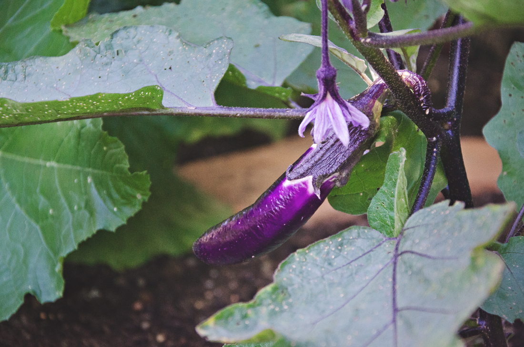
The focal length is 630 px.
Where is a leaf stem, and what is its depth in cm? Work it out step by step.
Position in the image: (428, 173)
Endpoints: (412, 214), (437, 137)
Size in the image = √((437 - 412)² + (214 - 137)²) = 81 px
Physical size ≈ 4.7 cm
Depth = focal length × physical size / size in the image = 630 × 4.7 / 81 = 36.6 cm
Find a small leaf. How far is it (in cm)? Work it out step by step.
Position in the image: (377, 163)
Endpoints: (335, 209), (423, 135)
Size in the image = √((423 - 335)² + (209 - 135)²) = 115 px
Physical size ≈ 7.3 cm
Depth = focal length × physical size / size in the image = 630 × 7.3 / 115 = 40.0 cm
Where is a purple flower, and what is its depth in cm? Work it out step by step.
Position in the image: (333, 119)
Endpoints: (300, 123), (367, 116)
Size in the image = √((367 - 300)² + (123 - 116)²) = 67 px
Physical size ≈ 3.4 cm
Depth = focal length × physical size / size in the image = 630 × 3.4 / 67 = 32.0 cm
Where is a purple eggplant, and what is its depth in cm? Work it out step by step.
Position in the image: (293, 192)
Endpoints: (213, 264), (411, 73)
Size in the image = √((411 - 213)² + (264 - 73)²) = 275 px
Physical size ≈ 16.0 cm
Depth = focal length × physical size / size in the image = 630 × 16.0 / 275 = 36.7 cm
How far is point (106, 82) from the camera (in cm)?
38.6
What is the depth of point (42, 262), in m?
0.456
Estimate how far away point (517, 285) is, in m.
0.364
